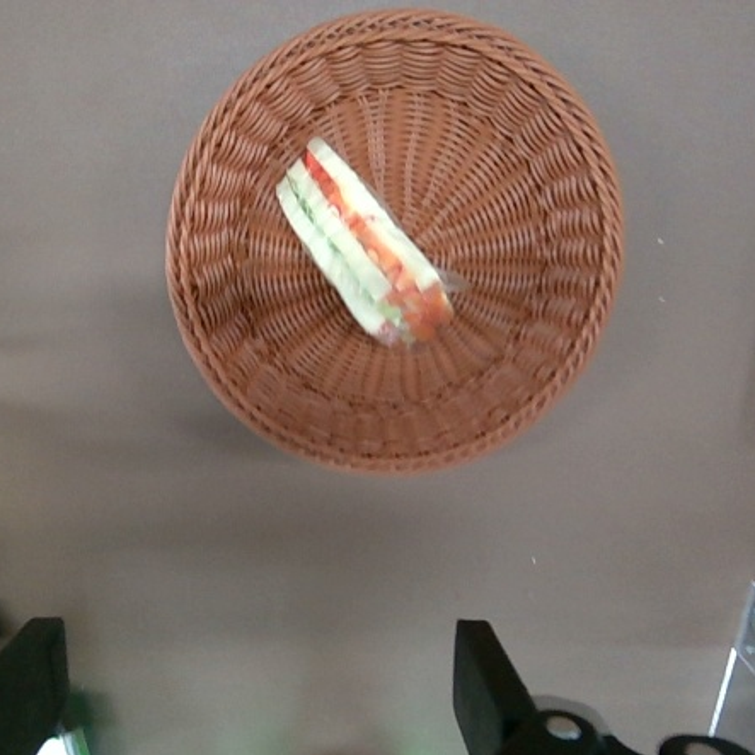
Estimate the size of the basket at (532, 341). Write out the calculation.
Physical size ~ 28.9 cm
Edges: (237, 414), (550, 70)
Size in pixels = sqrt((550 - 237)**2 + (414 - 70)**2) = 465 px
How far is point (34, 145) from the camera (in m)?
0.451
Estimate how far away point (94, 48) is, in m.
0.429
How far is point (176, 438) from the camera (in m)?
0.529
